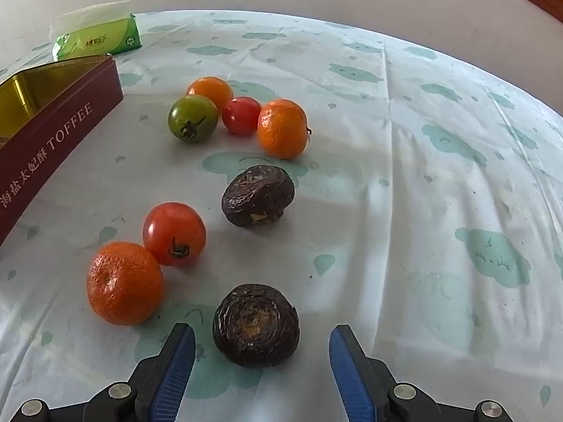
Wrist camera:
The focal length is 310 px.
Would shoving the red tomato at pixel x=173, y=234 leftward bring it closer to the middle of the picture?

No.

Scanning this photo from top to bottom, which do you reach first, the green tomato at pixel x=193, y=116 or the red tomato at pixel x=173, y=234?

The green tomato.

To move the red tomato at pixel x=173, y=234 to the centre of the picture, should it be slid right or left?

Right.

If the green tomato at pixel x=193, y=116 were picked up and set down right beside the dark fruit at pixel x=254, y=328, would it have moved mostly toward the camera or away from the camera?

Toward the camera.

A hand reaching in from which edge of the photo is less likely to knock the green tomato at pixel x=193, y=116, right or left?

Right.

